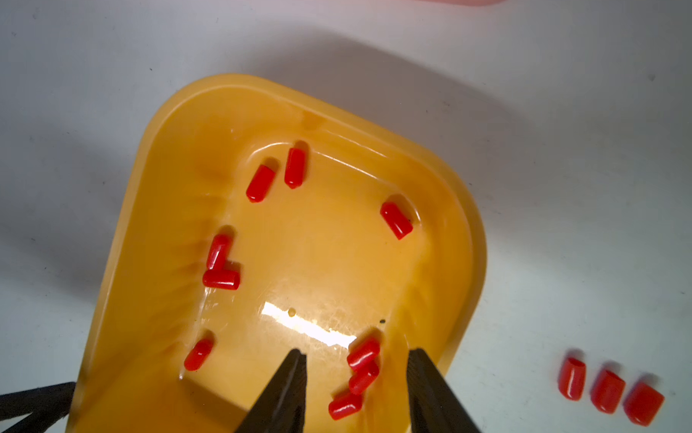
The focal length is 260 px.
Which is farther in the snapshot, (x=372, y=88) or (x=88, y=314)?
(x=88, y=314)

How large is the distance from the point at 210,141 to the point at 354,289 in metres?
0.124

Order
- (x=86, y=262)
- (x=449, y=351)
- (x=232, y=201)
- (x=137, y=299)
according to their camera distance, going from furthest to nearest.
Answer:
(x=86, y=262)
(x=232, y=201)
(x=137, y=299)
(x=449, y=351)

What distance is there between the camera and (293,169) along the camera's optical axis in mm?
169

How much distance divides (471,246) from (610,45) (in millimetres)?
151

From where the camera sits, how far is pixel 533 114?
157 mm

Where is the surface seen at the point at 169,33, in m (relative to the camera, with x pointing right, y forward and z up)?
(-0.121, 0.179, 0.117)

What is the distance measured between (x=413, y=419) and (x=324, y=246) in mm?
109

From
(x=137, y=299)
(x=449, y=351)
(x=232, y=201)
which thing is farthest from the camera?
(x=232, y=201)

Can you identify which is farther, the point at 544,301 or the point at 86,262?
the point at 86,262

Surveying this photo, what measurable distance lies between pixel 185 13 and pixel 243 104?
0.105 metres

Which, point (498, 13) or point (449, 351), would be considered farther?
point (498, 13)

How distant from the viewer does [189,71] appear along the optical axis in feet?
0.591

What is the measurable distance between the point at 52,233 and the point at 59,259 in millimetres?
20

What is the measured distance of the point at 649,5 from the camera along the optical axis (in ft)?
0.471

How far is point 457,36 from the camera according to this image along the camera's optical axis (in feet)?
0.515

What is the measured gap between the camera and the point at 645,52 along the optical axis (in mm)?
146

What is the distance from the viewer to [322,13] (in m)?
0.165

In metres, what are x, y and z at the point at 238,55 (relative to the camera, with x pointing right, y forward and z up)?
(-0.072, 0.175, 0.101)

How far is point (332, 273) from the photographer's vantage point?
7.07 inches

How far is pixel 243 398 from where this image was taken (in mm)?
197

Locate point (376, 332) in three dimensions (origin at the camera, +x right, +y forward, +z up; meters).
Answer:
(0.022, 0.180, -0.075)

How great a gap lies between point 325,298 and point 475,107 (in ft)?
0.504
